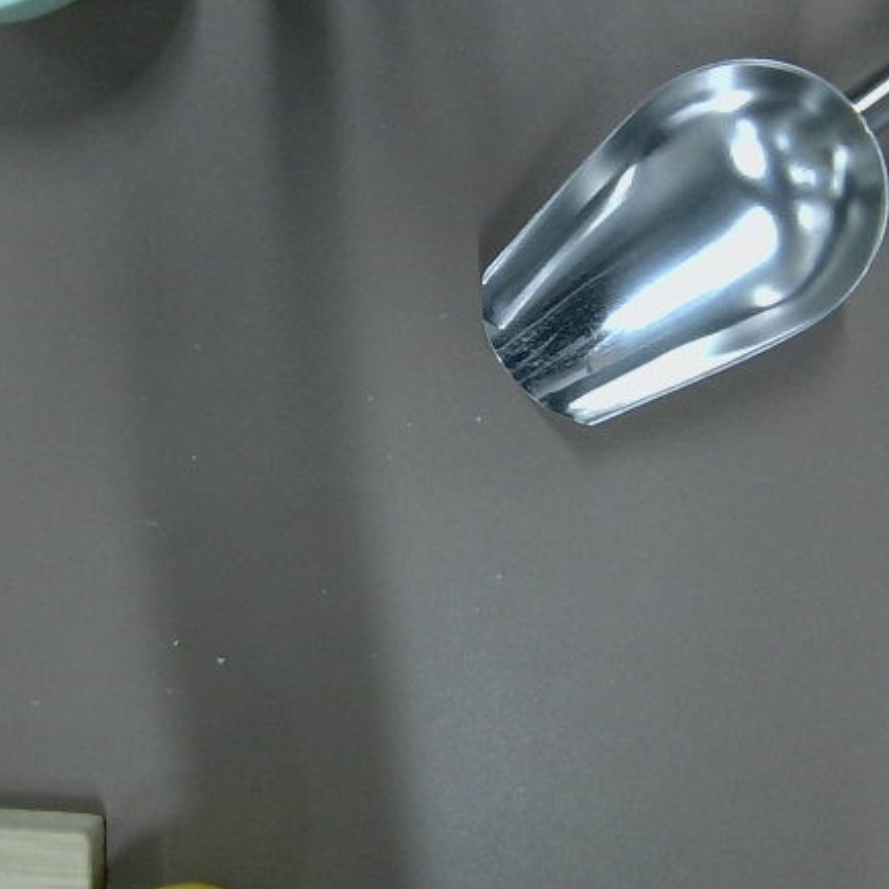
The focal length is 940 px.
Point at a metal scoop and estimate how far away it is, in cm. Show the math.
Location: (724, 221)
Edge pixels: (747, 59), (858, 280)
Size in pixels = sqrt((858 - 747)^2 + (280 - 59)^2) = 247 px
Actual size: about 8.3 cm
Distance from the camera = focal length * actual size / size in pixels = 940 * 8.3 / 247 = 31.6 cm
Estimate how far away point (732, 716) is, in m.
0.37
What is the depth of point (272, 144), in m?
0.37
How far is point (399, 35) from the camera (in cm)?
36.6
